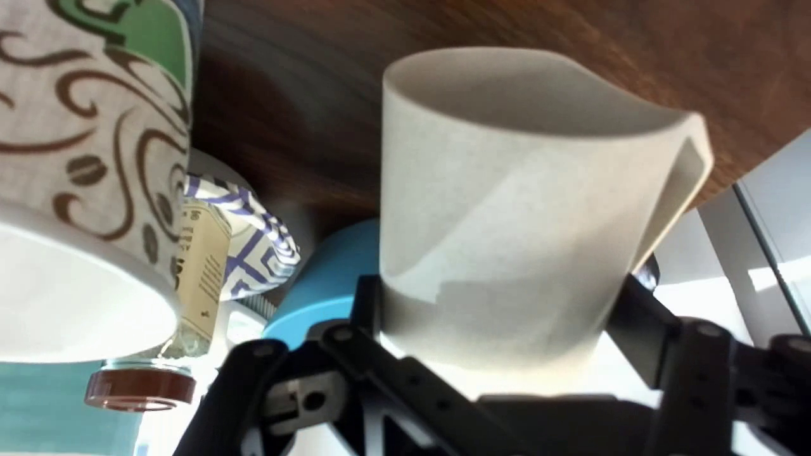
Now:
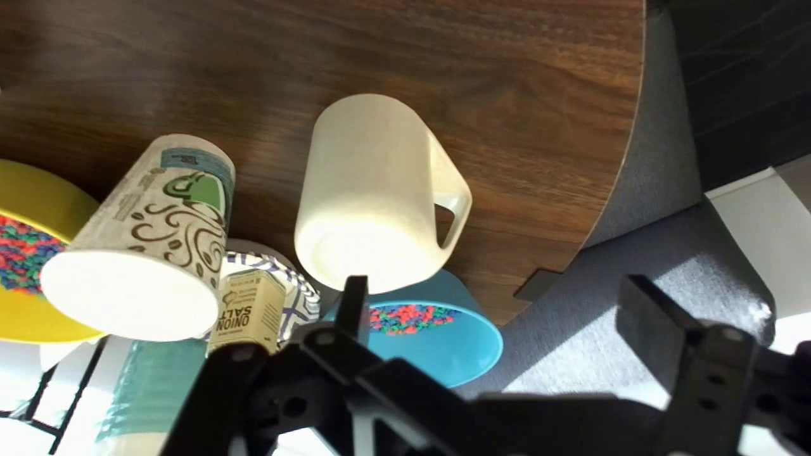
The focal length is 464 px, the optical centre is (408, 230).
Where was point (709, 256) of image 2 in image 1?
hidden
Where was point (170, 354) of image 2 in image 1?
hidden
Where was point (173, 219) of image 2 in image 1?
[81, 93]
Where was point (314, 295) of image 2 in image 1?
[294, 255]
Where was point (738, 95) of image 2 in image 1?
hidden
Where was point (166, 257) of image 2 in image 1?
[61, 211]
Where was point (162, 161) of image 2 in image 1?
out of view
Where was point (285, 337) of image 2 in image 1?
[221, 300]
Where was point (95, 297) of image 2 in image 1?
out of view
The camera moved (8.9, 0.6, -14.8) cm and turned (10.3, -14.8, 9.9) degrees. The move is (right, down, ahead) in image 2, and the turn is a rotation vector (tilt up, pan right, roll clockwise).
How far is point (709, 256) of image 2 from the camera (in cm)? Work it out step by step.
Same point in image 1: hidden, so can't triangulate
Estimated depth ≈ 123.0 cm
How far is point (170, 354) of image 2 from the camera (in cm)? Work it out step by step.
Same point in image 1: hidden, so can't triangulate
Estimated depth ≈ 42.2 cm
